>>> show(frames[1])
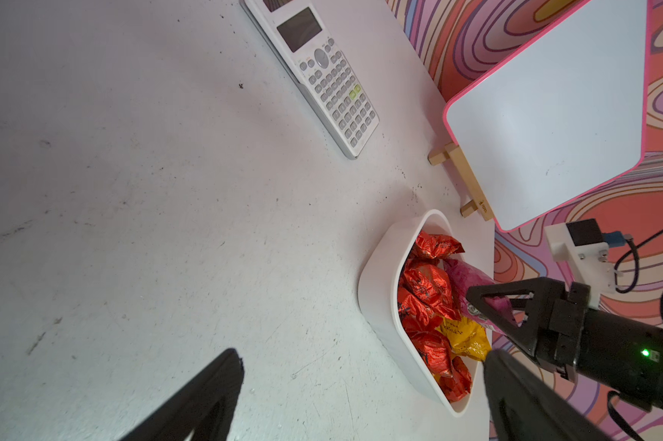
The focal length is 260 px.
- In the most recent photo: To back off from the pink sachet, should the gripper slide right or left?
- Left
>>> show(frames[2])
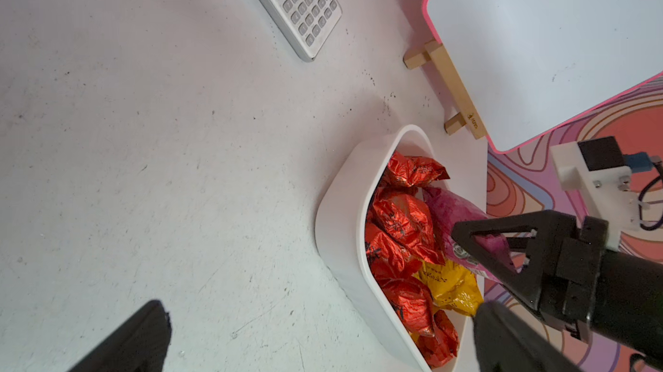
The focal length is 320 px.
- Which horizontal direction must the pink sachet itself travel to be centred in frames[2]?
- Left
